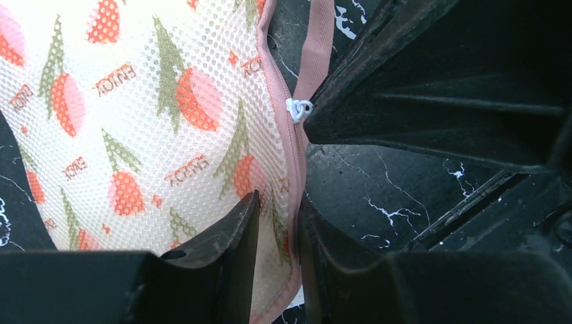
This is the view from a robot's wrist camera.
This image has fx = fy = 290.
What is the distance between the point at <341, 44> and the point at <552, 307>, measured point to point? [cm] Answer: about 18.2 centimeters
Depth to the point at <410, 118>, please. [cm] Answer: about 9.9 centimeters
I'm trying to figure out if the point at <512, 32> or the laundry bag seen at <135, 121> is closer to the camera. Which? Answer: the point at <512, 32>
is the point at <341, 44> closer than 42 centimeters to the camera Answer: yep
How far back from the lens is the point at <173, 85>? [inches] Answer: about 5.4 inches
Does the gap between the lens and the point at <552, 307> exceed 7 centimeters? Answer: nope
